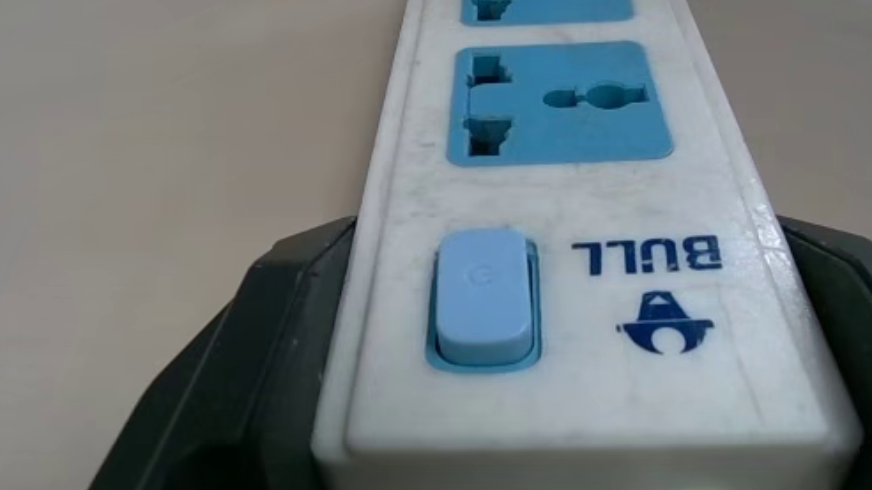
Any idea how wide the pale blue switch is (mm)? Digits only.
11
How far is the pale blue switch at <485, 312> away from the small logo at <658, 312> (mm)? Digits only.
20
